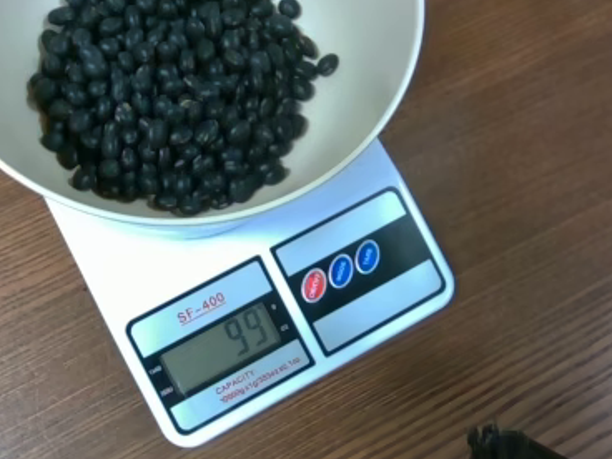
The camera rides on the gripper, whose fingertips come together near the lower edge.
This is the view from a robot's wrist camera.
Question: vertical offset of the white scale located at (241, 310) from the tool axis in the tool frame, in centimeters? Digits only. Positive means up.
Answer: -5.4

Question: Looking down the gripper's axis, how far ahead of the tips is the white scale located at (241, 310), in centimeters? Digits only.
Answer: 13.8

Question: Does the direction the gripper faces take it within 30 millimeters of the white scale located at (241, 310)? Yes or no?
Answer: No.

